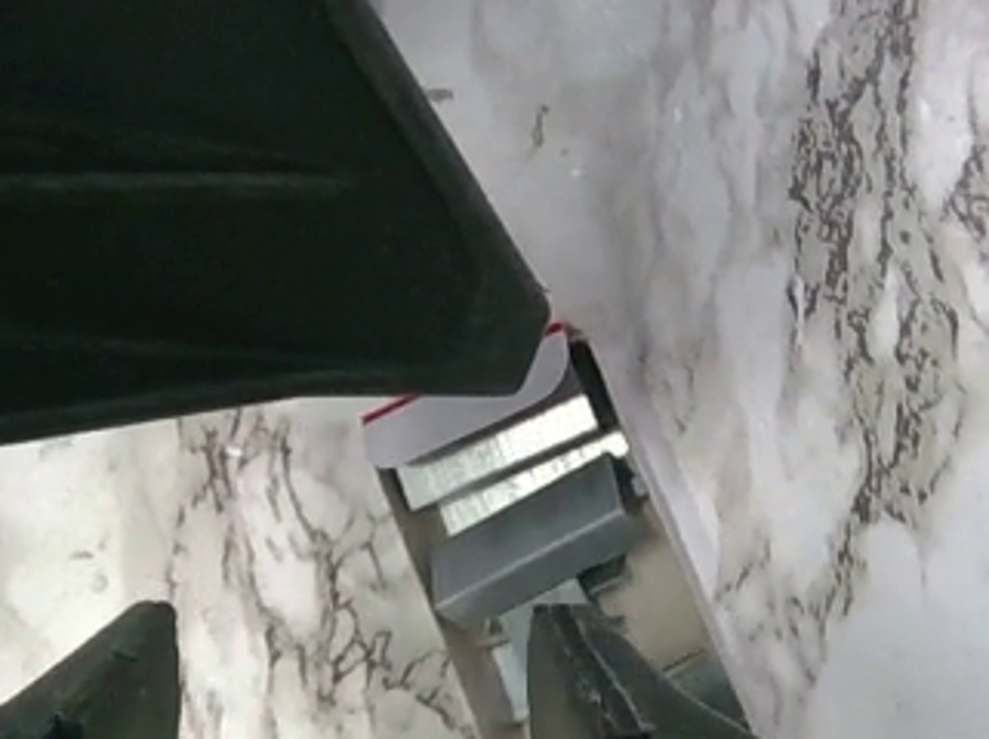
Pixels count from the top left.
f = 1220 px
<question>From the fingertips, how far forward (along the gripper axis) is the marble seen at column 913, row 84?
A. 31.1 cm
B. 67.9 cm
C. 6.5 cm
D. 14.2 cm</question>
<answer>C. 6.5 cm</answer>
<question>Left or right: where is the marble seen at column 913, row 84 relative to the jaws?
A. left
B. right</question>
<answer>B. right</answer>
